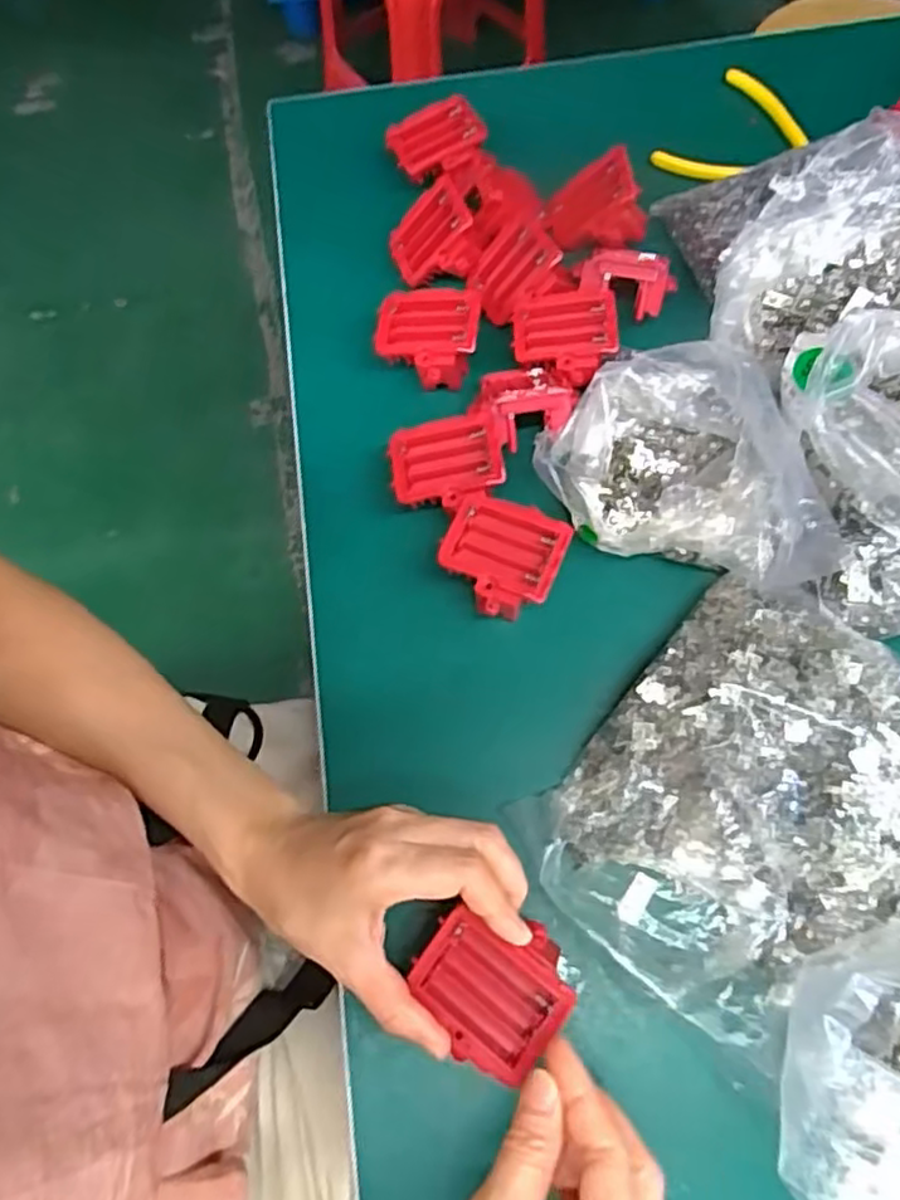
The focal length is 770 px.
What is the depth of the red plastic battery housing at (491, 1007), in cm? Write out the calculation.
Edge pixels: (425, 944), (560, 1031)
Actual size: about 7.2 cm
Size in the image = sqrt((560 - 425)^2 + (1031 - 944)^2) = 161 px
Distance from the camera = focal length * actual size / size in the image = 770 * 7.2 / 161 = 34.4 cm
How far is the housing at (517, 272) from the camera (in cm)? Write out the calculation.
Edge pixels: (482, 310), (563, 252)
Actual size: about 6.8 cm
Size in the image = sqrt((563 - 482)^2 + (310 - 252)^2) = 100 px
Distance from the camera = focal length * actual size / size in the image = 770 * 6.8 / 100 = 52.4 cm
